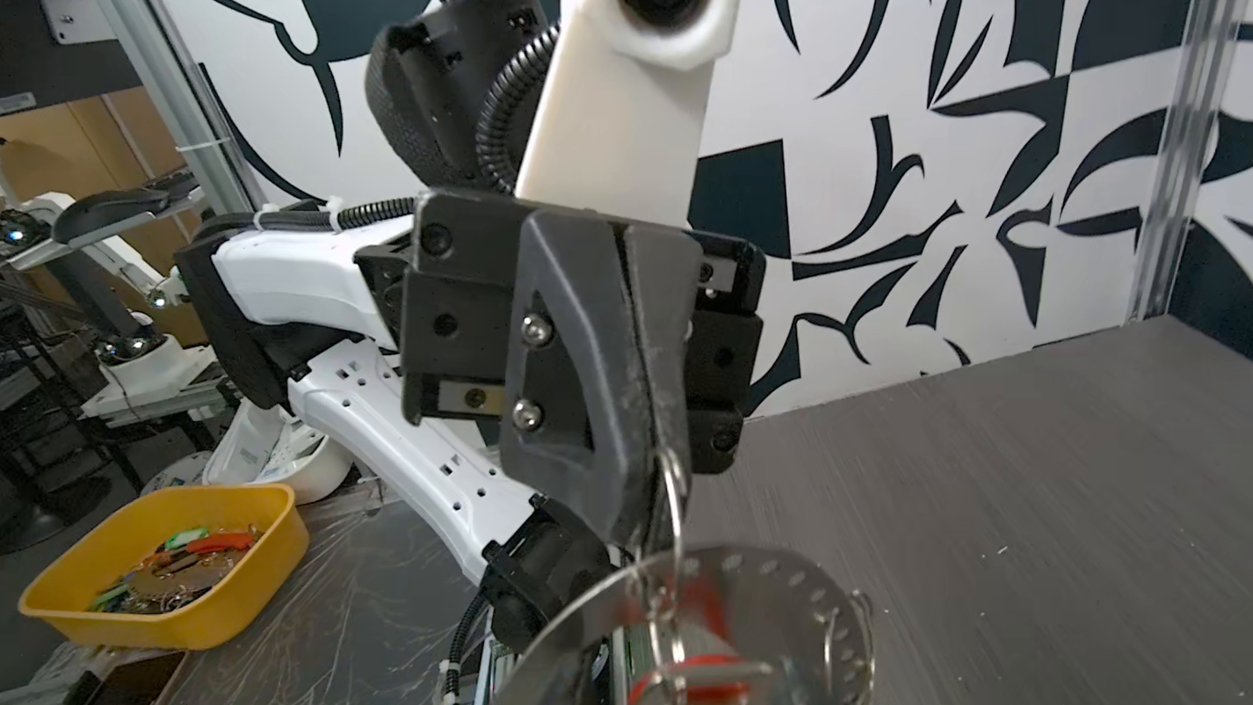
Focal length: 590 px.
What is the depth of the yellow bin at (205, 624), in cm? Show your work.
Actual size ~ 25.6 cm
Opposite edges: (42, 572), (297, 565)
Size in the image = sqrt((297 - 42)**2 + (572 - 565)**2) = 255 px
Depth = focal length * actual size / size in the image = 590 * 25.6 / 255 = 59.2 cm
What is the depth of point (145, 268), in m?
0.97
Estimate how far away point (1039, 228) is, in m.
0.74
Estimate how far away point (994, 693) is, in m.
0.42
